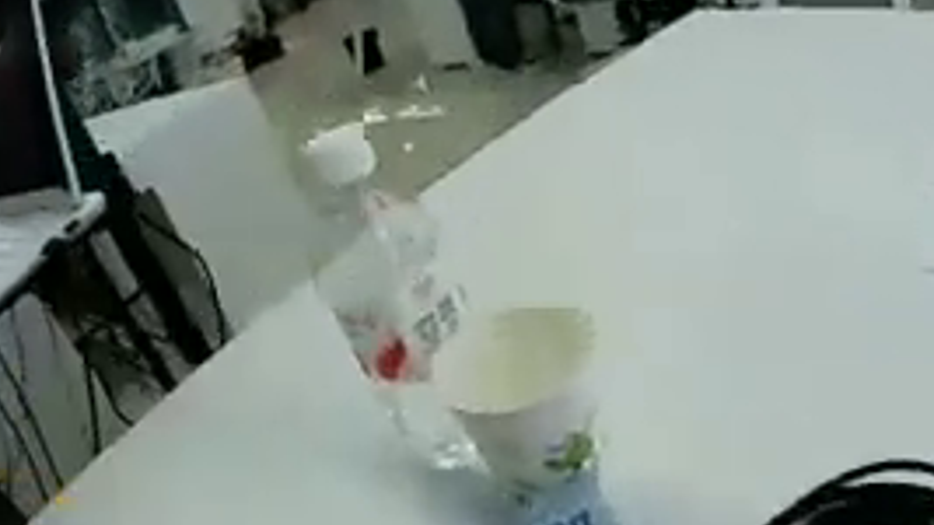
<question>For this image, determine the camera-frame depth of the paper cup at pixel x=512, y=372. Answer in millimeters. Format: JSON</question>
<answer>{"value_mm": 310}</answer>
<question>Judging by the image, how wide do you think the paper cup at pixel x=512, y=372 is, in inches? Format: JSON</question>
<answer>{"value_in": 2.5}</answer>
